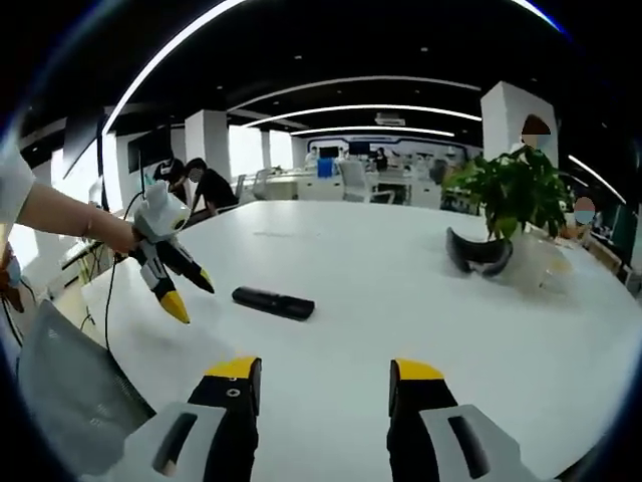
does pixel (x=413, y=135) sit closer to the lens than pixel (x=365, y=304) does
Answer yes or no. no
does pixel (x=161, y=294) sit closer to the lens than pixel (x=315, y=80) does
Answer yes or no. yes
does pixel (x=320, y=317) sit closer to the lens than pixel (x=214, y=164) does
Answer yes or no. yes
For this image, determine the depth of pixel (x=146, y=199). about 21.5 centimeters
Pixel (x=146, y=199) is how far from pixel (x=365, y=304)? about 37.7 centimeters
